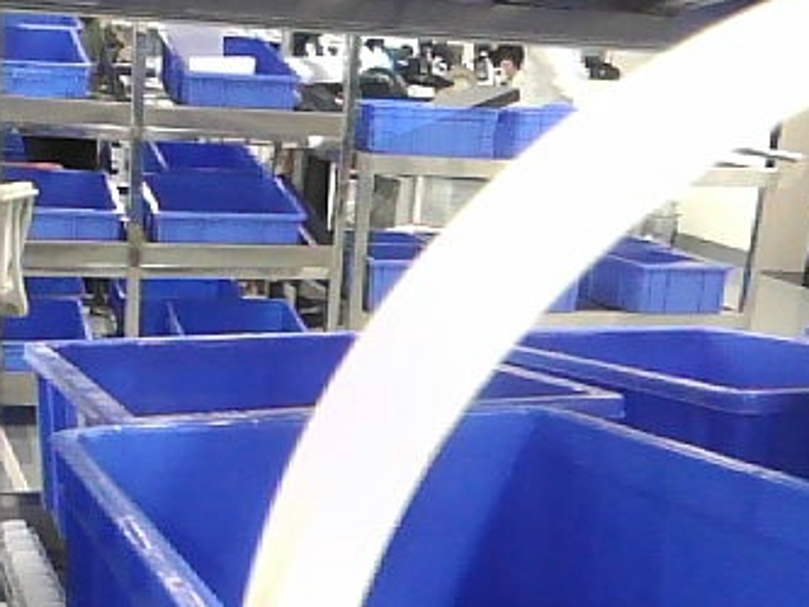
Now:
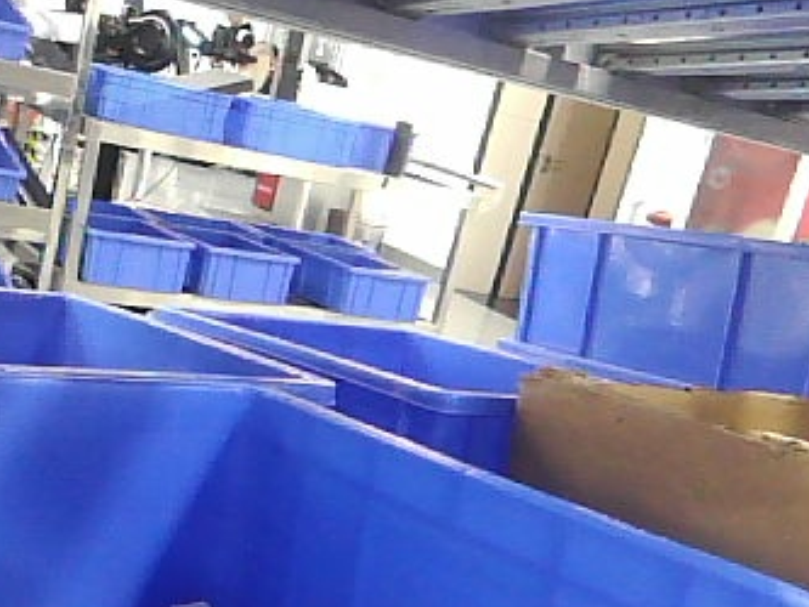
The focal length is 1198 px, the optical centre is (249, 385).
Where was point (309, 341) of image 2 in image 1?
[596, 353]
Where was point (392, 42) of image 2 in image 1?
[649, 42]
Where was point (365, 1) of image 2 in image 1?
[618, 6]
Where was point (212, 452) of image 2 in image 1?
[505, 474]
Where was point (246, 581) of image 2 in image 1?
[552, 596]
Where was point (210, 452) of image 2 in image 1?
[503, 474]
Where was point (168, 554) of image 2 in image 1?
[473, 575]
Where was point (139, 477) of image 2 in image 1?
[437, 503]
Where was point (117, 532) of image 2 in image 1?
[421, 557]
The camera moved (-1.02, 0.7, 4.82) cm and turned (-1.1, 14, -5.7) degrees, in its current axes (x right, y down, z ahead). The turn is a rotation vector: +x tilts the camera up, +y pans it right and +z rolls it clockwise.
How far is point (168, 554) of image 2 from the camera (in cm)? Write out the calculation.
Match in image 1: (473, 575)
Lens distortion: small
Without the rotation = (473, 575) rotated by (1.1, -14, 5.7) degrees = (159, 556)
Disparity in x = 159 − 168 = -9 px, too small to triangulate
Depth by eye ≈ 73.0 cm
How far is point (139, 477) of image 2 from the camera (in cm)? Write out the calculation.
Match in image 1: (437, 503)
Lens distortion: small
Without the rotation = (437, 503) rotated by (1.1, -14, 5.7) degrees = (131, 482)
Disparity in x = 131 − 139 = -8 px, too small to triangulate
Depth by eye ≈ 71.0 cm
